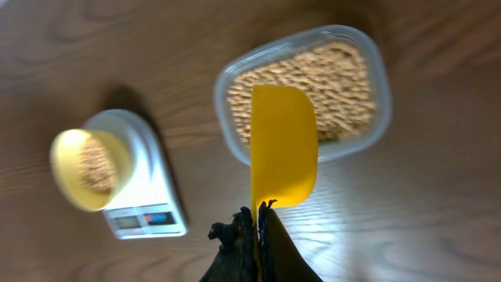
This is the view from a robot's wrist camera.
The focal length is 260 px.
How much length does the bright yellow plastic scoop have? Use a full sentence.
Tip to tip, the bright yellow plastic scoop measures about 5.6 cm.

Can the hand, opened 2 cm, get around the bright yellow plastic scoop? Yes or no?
no

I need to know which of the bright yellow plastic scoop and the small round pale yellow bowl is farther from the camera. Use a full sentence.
Between the bright yellow plastic scoop and the small round pale yellow bowl, the greater distance from the camera belongs to the small round pale yellow bowl.

